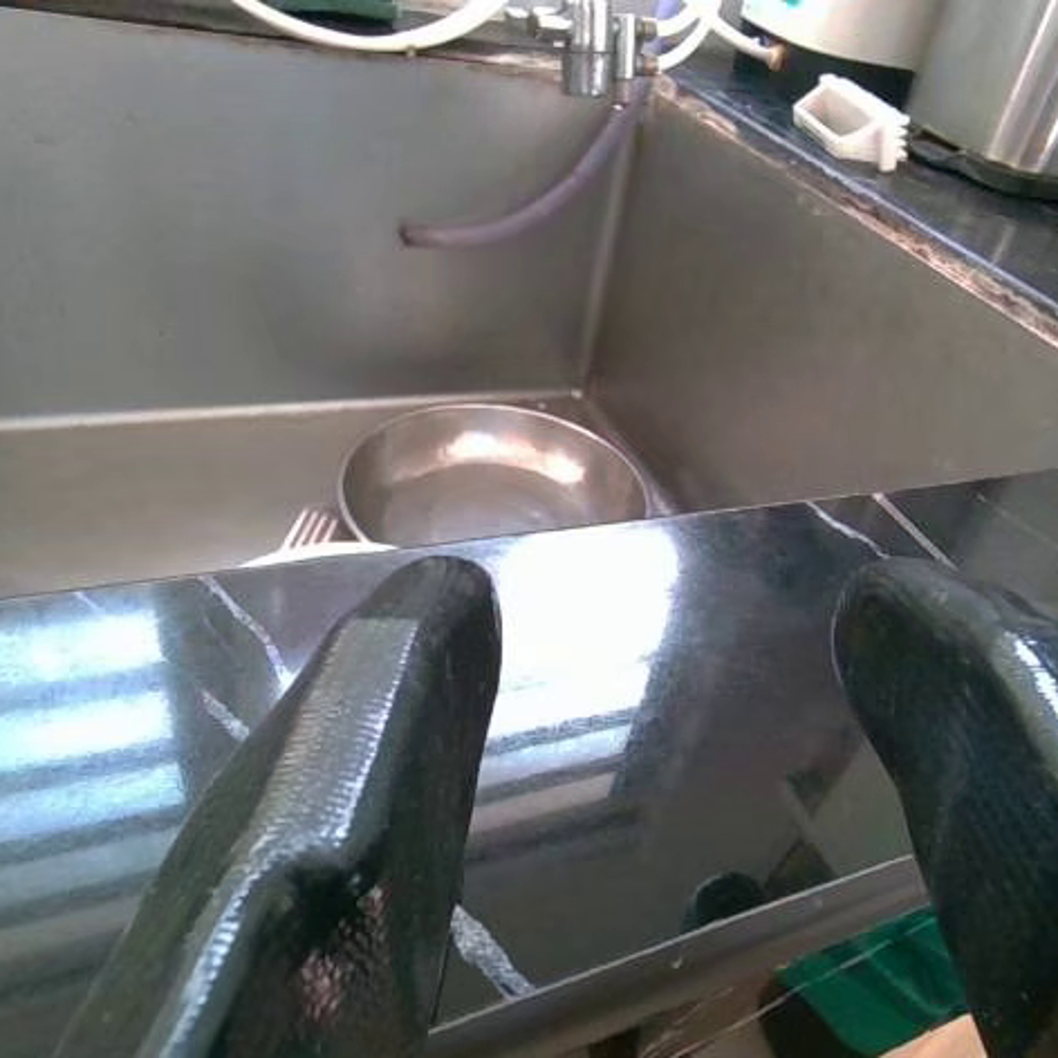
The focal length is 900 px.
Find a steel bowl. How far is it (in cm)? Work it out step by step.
Location: (456, 471)
Edge pixels: (338, 487), (621, 453)
Size in the image = √((621 - 338)² + (487 - 453)²) = 285 px
True size ≈ 16.9 cm
Distance = focal length · true size / size in the image = 900 · 16.9 / 285 = 53.4 cm
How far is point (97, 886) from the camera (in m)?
0.10
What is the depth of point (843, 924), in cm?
12.1
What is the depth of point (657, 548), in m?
0.17
